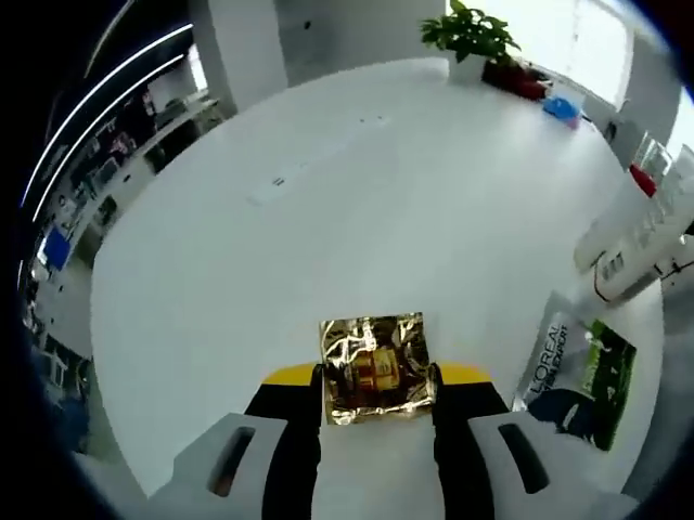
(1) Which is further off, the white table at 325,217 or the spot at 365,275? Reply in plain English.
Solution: Of the white table at 325,217 and the spot at 365,275, the one sitting further away is the white table at 325,217.
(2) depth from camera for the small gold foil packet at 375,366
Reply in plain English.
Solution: The small gold foil packet at 375,366 has a depth from the camera of 117 mm.
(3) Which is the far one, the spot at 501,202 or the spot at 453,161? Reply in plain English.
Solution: Between the spot at 501,202 and the spot at 453,161, the greater distance from the camera belongs to the spot at 453,161.
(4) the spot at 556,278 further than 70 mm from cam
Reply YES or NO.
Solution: YES
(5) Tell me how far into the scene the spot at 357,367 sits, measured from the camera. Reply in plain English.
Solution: In this image, the depth of the spot at 357,367 is roughly 118 mm.
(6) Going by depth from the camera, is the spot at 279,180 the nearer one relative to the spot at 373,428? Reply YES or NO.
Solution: NO
